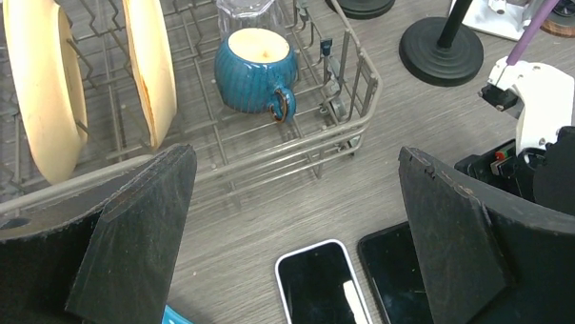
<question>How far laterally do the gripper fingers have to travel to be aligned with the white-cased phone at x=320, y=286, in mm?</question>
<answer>Right by 18 mm</answer>
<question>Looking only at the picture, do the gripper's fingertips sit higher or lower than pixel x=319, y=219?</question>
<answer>Higher</answer>
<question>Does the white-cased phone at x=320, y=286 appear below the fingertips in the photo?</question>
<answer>Yes</answer>
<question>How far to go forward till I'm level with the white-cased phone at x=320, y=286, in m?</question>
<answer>0.016 m</answer>
